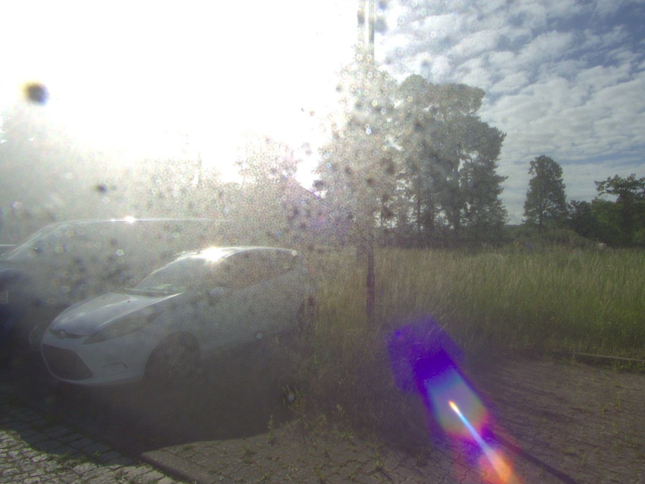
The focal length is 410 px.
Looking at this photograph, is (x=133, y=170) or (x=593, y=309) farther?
(x=133, y=170)

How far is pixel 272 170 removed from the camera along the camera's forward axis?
66.1m

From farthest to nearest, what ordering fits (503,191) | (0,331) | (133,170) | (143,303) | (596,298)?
(133,170) > (503,191) > (596,298) > (0,331) > (143,303)

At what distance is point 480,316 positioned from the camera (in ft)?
20.4

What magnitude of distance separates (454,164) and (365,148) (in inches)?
2091

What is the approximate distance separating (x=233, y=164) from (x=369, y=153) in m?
66.2

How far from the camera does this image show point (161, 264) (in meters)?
6.05

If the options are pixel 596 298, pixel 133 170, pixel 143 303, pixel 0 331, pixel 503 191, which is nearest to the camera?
pixel 143 303

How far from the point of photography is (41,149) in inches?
1035

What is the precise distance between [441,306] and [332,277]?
633cm

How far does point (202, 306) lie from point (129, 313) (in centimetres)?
78

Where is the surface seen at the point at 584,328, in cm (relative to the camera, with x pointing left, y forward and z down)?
(-383, 569, 120)

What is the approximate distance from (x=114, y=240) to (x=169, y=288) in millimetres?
3278

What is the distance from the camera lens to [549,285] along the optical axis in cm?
733

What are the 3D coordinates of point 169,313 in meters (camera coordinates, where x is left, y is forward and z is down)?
(1.67, 4.61, 0.76)

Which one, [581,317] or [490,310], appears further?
[490,310]

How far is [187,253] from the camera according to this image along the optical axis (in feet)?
19.6

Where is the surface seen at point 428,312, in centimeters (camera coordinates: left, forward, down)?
(-123, 461, 78)

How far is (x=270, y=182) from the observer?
6674cm

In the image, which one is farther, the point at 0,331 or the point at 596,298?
the point at 596,298

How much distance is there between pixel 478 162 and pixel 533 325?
43.2 metres

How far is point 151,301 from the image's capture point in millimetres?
4630

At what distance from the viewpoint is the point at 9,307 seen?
553 centimetres
